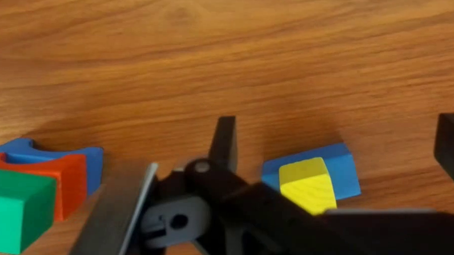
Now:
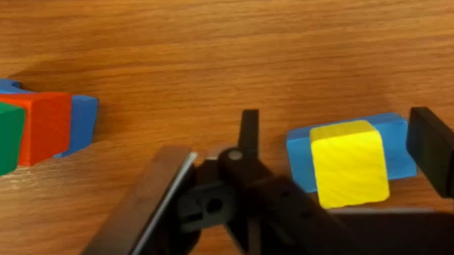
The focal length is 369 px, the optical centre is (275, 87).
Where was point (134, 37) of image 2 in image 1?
[129, 97]
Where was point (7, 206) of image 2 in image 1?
hidden
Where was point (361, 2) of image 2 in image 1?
[313, 59]
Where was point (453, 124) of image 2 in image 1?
[389, 148]
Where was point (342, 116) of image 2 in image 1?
[304, 148]
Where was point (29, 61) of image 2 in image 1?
[39, 122]
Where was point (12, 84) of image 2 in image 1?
[28, 143]
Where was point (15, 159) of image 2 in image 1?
[52, 218]
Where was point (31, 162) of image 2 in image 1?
[63, 217]
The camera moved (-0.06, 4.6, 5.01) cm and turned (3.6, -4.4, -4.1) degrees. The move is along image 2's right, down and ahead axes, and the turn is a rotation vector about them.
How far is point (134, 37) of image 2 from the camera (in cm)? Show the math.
In image 1: (129, 97)
Lens distortion: small
Corrected for the turn = (129, 97) rotated by (-3.6, 4.4, 4.1) degrees = (159, 110)
Parallax in y = 110 − 37 = 73 px
Pixels from centre = 110 − 87 = 23 px
Depth = (focal length × move down − pixels from centre × move ahead) / parallax = (369 × 4.6 − 23 × 5.01) / 73 = (1697.4 − 115.23) / 73 = 1582.17 / 73 = 21.7 cm
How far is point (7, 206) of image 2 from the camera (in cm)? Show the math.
In image 1: hidden, so can't triangulate
Depth by eye ≈ 23.3 cm
